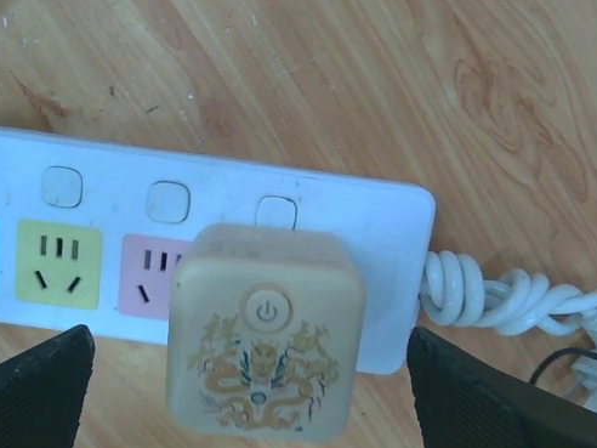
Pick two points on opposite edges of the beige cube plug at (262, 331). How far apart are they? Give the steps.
True size ≈ 5.5 cm
Endpoints: (170, 324), (359, 340)
Apparent size = √((359 - 170)² + (340 - 324)²) = 190 px
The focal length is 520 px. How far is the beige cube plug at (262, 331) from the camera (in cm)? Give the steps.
Distance from the camera = focal length · true size / apparent size = 520 · 5.5 / 190 = 15.1 cm
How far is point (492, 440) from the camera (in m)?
0.09
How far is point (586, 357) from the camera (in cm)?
23.3
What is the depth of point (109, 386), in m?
0.25
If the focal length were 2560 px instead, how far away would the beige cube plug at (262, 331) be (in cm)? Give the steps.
Distance from the camera = focal length · true size / apparent size = 2560 · 5.5 / 190 = 74.1 cm
